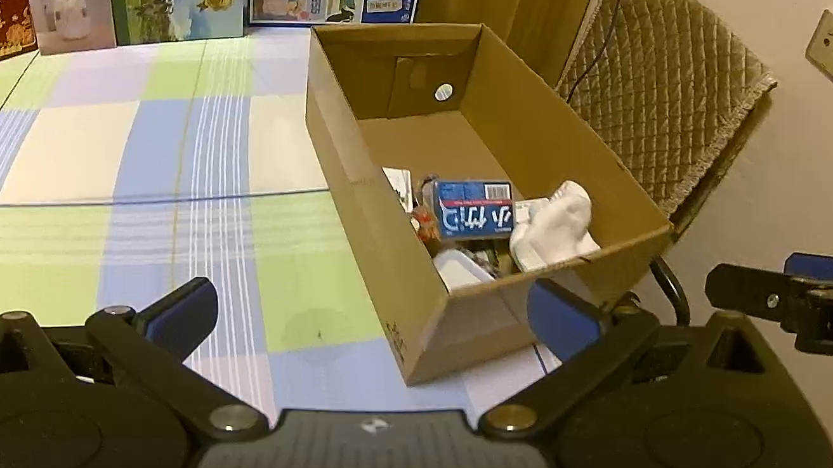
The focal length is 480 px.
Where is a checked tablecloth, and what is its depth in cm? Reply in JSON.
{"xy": [69, 171], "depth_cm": 42.3}
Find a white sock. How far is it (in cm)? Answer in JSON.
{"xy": [554, 225], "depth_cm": 37.4}
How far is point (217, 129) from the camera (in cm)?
50.9
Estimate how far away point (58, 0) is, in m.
0.517
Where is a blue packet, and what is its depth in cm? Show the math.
Position in the image: (475, 209)
Edges: (470, 180), (470, 240)
Size in the image = 240 - 180 = 60 px
Physical size ≈ 5.3 cm
Distance from the camera = focal length × physical size / size in the image = 480 × 5.3 / 60 = 42.4 cm
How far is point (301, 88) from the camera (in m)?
0.590
